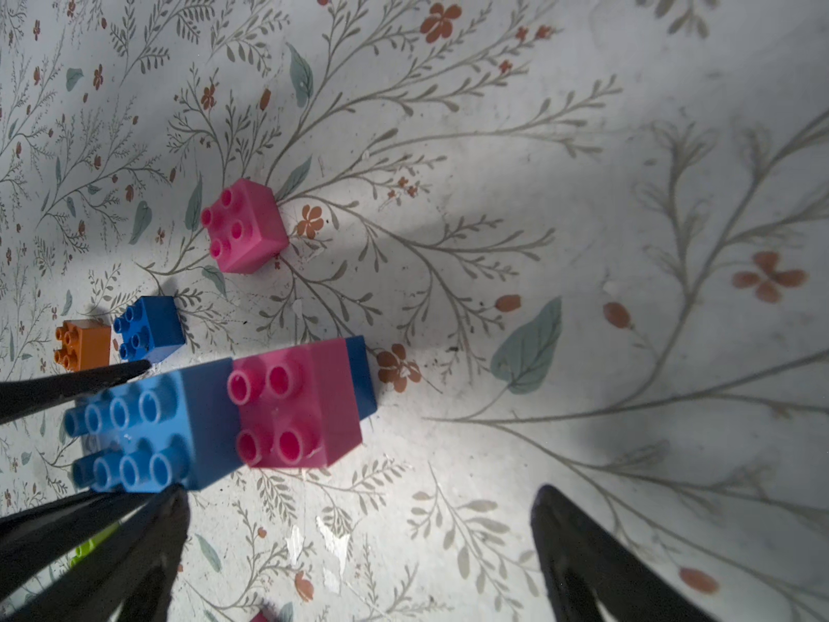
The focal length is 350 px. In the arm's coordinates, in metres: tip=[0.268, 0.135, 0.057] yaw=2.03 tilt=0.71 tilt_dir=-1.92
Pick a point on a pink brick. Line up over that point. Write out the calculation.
Pink brick: at (242, 221)
Spot straight below the gripper: (429, 446)
Error right in the image ≈ -0.078 m
Error up in the image ≈ 0.086 m
Image right, in the arm's axes = (cos(yaw), sin(yaw)) = (cos(2.03), sin(2.03)) = (-0.443, 0.896)
Image up, in the arm's axes = (-sin(yaw), cos(yaw)) = (-0.896, -0.443)
Move = error right × image right + error up × image up = -0.078 × (-0.443, 0.896) + 0.086 × (-0.896, -0.443) = (-0.043, -0.108) m
New position = tip + move = (0.268, 0.135) + (-0.043, -0.108) = (0.225, 0.027) m
Length of the move = √((-0.043)² + (-0.108)²) = 0.116 m
Lined up before the move (within 0.02 m)? 0.116 ≥ 0.02, so no
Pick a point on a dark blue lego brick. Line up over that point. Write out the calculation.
Dark blue lego brick: at (148, 325)
Spot straight below the gripper: (429, 446)
Error right in the image ≈ -0.164 m
Error up in the image ≈ 0.041 m
Image right, in the arm's axes = (cos(yaw), sin(yaw)) = (cos(2.03), sin(2.03)) = (-0.443, 0.896)
Image up, in the arm's axes = (-sin(yaw), cos(yaw)) = (-0.896, -0.443)
Move = error right × image right + error up × image up = -0.164 × (-0.443, 0.896) + 0.041 × (-0.896, -0.443) = (0.036, -0.165) m
New position = tip + move = (0.268, 0.135) + (0.036, -0.165) = (0.304, -0.030) m
Length of the move = √(0.036² + (-0.165)²) = 0.169 m
Lined up before the move (within 0.02 m)? 0.169 ≥ 0.02, so no
